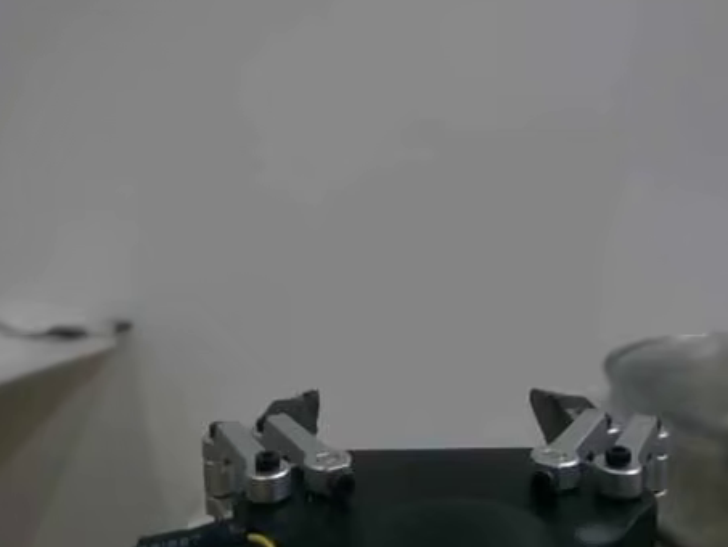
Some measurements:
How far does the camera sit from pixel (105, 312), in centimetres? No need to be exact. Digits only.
68
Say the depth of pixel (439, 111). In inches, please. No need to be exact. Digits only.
25
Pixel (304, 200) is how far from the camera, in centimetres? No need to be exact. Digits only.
65
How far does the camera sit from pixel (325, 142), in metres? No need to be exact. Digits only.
0.64
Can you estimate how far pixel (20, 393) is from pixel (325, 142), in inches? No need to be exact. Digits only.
20
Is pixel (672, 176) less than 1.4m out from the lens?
Yes
